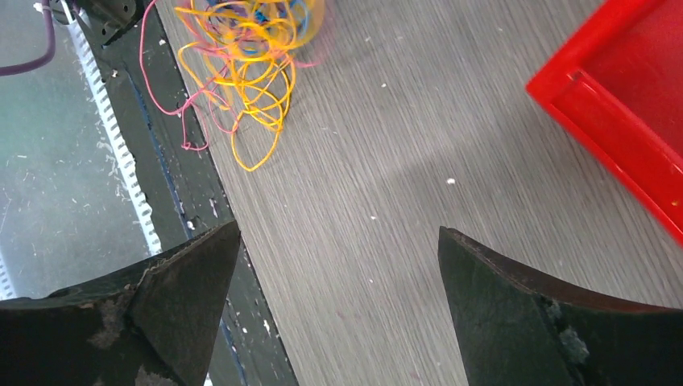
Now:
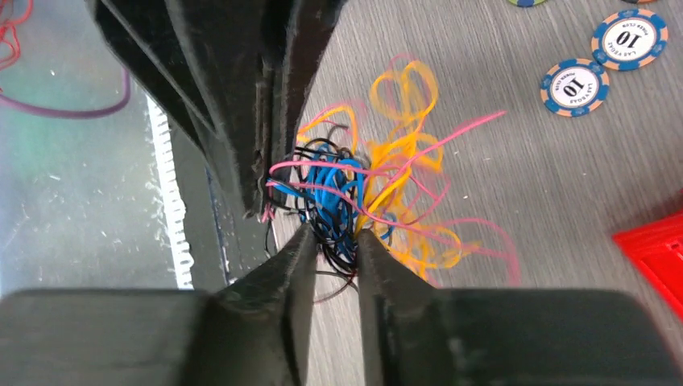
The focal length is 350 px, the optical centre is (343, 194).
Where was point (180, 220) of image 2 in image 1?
[132, 173]
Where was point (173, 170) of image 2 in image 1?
[116, 124]
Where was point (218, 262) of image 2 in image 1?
[173, 205]
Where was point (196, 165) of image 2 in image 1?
[135, 114]
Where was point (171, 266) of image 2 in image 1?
[135, 218]
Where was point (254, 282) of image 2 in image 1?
on the gripper
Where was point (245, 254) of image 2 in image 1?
[194, 193]
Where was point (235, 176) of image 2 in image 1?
moved
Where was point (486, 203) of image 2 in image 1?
[405, 86]
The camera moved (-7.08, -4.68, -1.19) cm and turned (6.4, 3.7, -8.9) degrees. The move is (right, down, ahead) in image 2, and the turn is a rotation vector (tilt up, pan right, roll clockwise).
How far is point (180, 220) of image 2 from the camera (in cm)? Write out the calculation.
Match in image 1: (132, 173)
Lens distortion: small
With the camera's turn undone = (132, 173) rotated by (-6.4, -3.7, 8.9) degrees = (104, 177)
Shift in x = 104 − 180 = -76 px
Pixels from centre = 104 − 343 = -239 px
Depth = (focal length × move right − pixels from centre × move ahead) ÷ shift = (350 × (-7.08) − (-239) × (-1.19)) ÷ (-76) = (-2478 − 284.41) ÷ (-76) = -2762.41 ÷ (-76) = 36.3 cm
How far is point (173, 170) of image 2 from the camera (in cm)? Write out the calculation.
Match in image 1: (116, 124)
Lens distortion: small
With the camera's turn undone = (116, 124) rotated by (-6.4, -3.7, 8.9) degrees = (99, 125)
Shift in x = 99 − 173 = -74 px
Pixels from centre = 99 − 343 = -244 px
Depth = (focal length × move right − pixels from centre × move ahead) ÷ shift = (350 × (-7.08) − (-244) × (-1.19)) ÷ (-74) = (-2478 − 290.36) ÷ (-74) = -2768.36 ÷ (-74) = 37.4 cm
